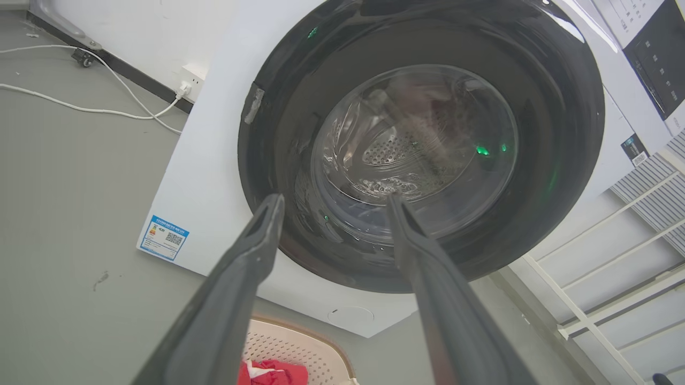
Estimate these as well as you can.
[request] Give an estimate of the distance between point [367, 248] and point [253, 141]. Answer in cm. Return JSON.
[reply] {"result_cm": 27.8}
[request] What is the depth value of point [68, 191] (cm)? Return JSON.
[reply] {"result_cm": 55.7}
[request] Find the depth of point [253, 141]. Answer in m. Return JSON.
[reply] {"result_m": 0.358}
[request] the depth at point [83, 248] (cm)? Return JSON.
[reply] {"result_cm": 49.9}
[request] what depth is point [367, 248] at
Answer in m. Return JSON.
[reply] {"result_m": 0.490}
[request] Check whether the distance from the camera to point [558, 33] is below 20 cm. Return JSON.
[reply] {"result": false}
